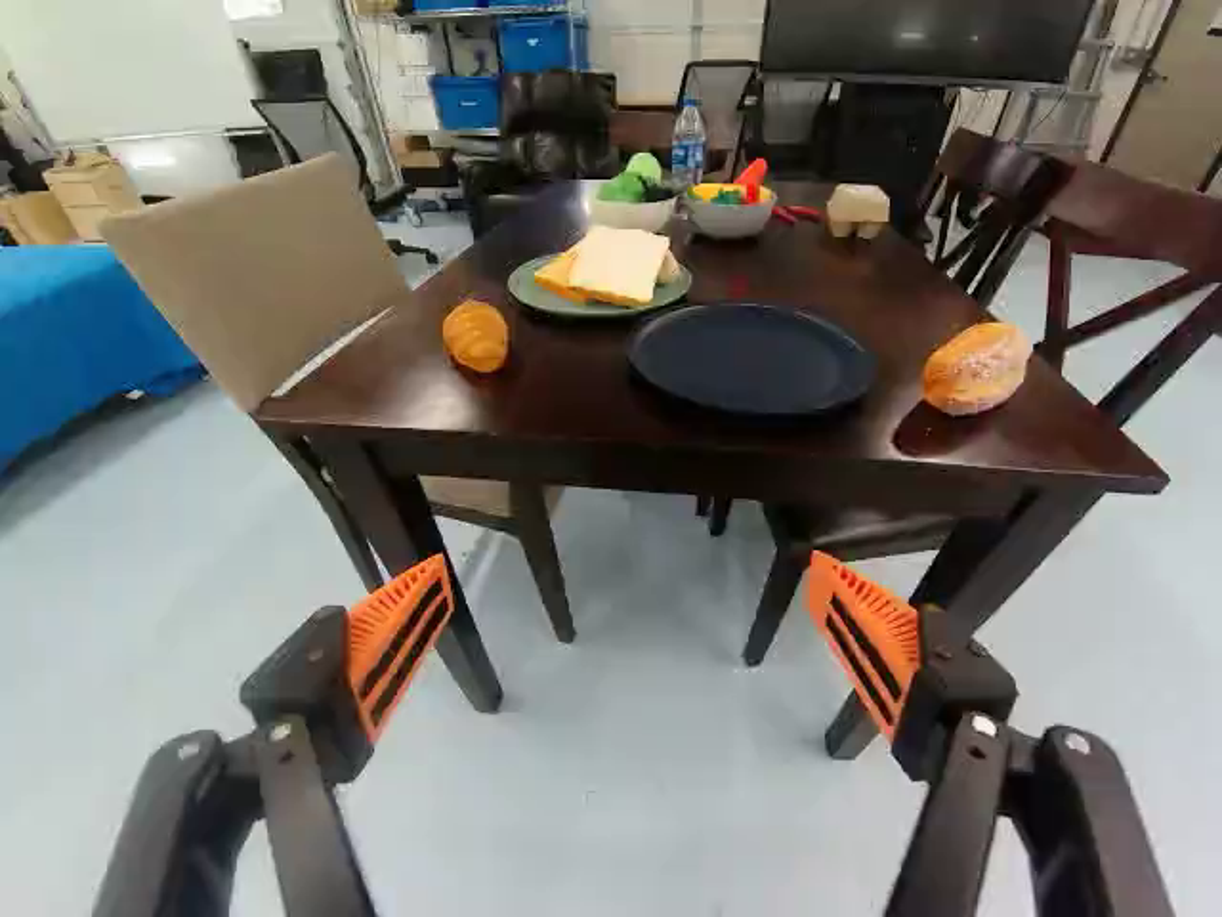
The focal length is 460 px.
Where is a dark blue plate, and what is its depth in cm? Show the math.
Position in the image: (757, 365)
Endpoints: (628, 354), (872, 369)
Span in the image = √((872 − 628)² + (369 − 354)²) = 244 px
Real span ≈ 24.5 cm
Distance = focal length × real span ÷ span in the image = 460 × 24.5 ÷ 244 = 46.2 cm
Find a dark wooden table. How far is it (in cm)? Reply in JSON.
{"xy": [573, 381], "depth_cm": 46.3}
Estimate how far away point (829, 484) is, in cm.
39.5
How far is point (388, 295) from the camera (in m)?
0.917
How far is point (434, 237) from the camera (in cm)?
357.5
